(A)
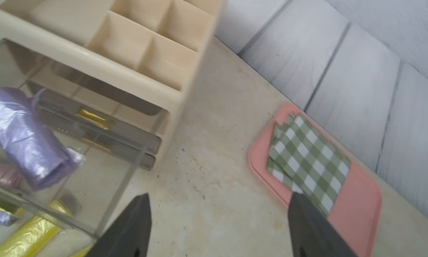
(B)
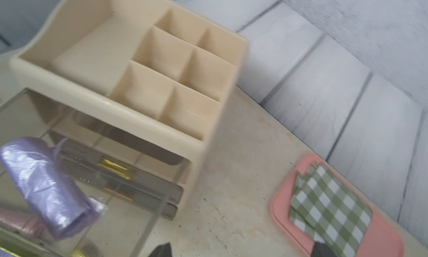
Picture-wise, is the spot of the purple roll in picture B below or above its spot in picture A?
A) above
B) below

B) below

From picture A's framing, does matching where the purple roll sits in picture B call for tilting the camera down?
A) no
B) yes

A) no

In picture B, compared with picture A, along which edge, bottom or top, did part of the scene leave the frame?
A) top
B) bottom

B) bottom

